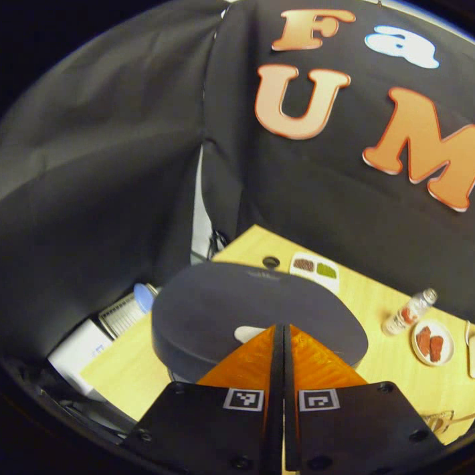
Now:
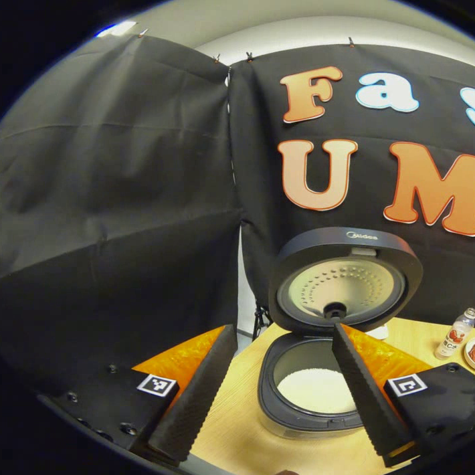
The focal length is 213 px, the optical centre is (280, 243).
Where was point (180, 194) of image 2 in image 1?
[135, 113]
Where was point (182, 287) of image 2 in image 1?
[129, 213]
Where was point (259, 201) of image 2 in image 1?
[227, 122]
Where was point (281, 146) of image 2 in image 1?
[262, 70]
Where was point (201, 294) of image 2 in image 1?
[151, 220]
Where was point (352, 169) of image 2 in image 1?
[338, 103]
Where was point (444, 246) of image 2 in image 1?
[422, 209]
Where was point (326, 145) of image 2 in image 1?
[313, 74]
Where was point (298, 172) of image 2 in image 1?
[275, 96]
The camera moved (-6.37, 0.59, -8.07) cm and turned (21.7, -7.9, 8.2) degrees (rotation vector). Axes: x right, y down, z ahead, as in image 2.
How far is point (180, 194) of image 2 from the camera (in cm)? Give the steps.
Match in image 1: (135, 113)
Lens distortion: too large to triangulate
Depth ≈ 70.5 cm
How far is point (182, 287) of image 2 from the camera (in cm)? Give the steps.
Match in image 1: (129, 213)
Lens distortion: too large to triangulate
Depth ≈ 78.1 cm
